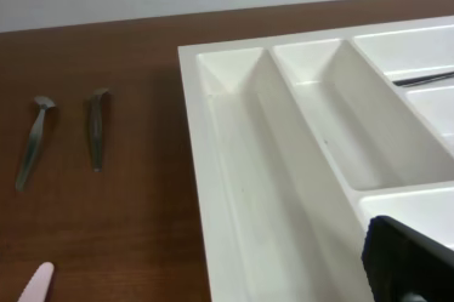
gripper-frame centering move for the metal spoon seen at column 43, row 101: 15.3 cm left, 12.1 cm down
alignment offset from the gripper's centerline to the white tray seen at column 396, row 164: 17.4 cm right, 11.3 cm down
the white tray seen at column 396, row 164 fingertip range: 28.1 cm
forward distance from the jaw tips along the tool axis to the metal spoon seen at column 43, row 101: 32.1 cm
